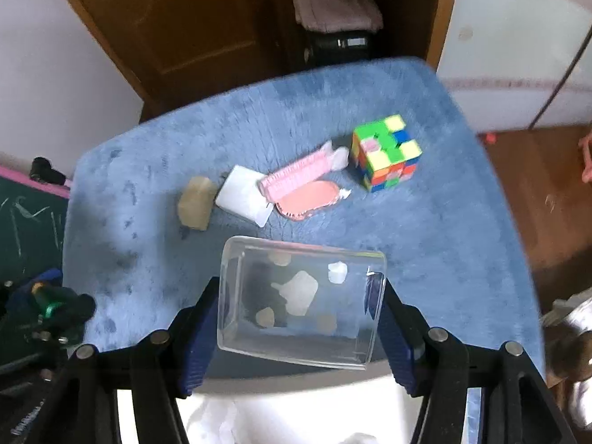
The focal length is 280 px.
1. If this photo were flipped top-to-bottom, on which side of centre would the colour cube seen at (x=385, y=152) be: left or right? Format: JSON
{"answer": "right"}
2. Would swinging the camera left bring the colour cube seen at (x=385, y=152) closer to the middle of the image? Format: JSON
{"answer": "no"}
